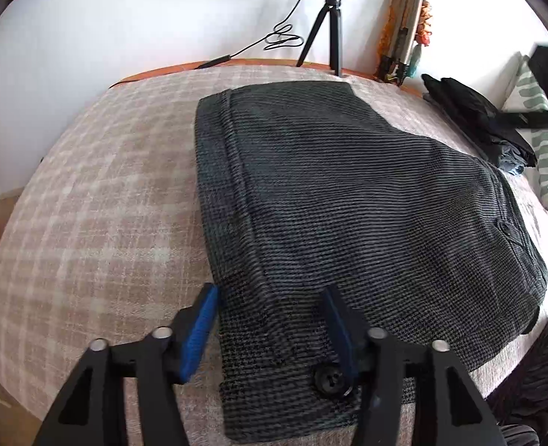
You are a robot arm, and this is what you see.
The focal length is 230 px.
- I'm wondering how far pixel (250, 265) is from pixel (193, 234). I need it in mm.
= 63
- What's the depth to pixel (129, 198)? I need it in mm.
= 173
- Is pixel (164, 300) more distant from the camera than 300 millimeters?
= no
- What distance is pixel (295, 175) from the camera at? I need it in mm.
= 154
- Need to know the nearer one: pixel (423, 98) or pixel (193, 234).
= pixel (193, 234)
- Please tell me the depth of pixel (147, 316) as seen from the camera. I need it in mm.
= 123
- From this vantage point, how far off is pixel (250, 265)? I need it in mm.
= 118
